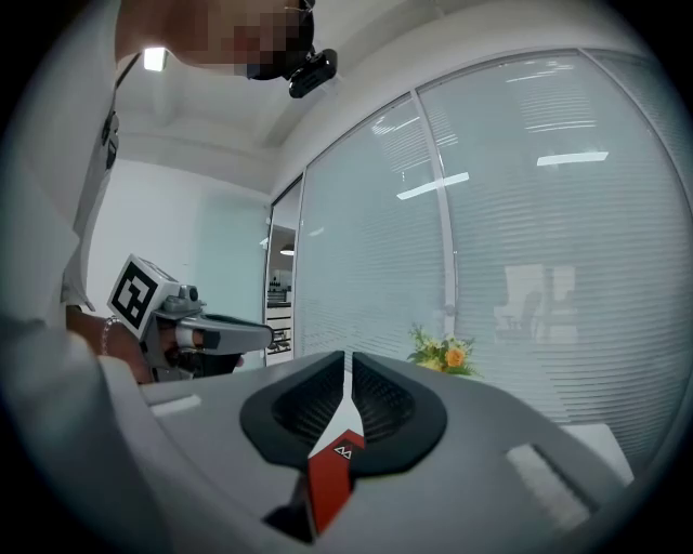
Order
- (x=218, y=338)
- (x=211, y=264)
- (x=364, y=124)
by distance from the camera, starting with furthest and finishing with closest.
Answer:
(x=211, y=264) → (x=364, y=124) → (x=218, y=338)

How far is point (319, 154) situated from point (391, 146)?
32.87 inches

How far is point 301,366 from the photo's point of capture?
0.266 ft

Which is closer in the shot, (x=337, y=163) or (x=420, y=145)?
(x=420, y=145)

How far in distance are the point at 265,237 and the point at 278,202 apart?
1.717ft

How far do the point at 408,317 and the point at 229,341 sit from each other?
0.605 m

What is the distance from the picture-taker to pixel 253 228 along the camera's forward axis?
78.98 inches

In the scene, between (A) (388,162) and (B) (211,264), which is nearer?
(A) (388,162)

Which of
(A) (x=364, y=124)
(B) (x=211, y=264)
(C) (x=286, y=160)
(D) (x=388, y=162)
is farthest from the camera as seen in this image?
(C) (x=286, y=160)

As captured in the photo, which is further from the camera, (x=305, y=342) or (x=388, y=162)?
(x=305, y=342)

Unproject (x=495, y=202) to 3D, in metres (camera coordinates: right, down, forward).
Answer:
(0.493, -0.230, 0.415)

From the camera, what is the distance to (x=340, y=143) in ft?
3.642

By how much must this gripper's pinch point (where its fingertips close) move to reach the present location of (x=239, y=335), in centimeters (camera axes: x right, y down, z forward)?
(-10.0, 1.1, 3.0)

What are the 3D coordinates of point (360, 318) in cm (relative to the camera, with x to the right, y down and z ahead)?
(5.4, 23.4, 77.9)

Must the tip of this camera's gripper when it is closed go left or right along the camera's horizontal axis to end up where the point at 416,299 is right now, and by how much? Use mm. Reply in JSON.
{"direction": "right", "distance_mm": 266}

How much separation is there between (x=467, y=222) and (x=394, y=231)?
0.301 metres

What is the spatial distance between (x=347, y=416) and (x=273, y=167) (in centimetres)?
302.2

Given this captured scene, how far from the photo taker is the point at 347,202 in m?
0.965

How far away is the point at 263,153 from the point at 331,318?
274.5 cm

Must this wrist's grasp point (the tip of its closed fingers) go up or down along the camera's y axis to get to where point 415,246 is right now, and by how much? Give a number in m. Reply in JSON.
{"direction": "up", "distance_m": 0.153}

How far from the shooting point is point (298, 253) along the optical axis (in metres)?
1.331

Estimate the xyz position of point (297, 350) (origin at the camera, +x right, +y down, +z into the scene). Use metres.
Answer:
(-0.407, 0.621, 1.175)

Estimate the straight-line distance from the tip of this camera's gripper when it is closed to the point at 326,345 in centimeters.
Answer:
92.7

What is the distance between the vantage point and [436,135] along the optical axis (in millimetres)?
570

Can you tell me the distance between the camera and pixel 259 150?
2.026 m

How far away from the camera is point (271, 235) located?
2174 millimetres

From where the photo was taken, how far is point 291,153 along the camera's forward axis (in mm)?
1832
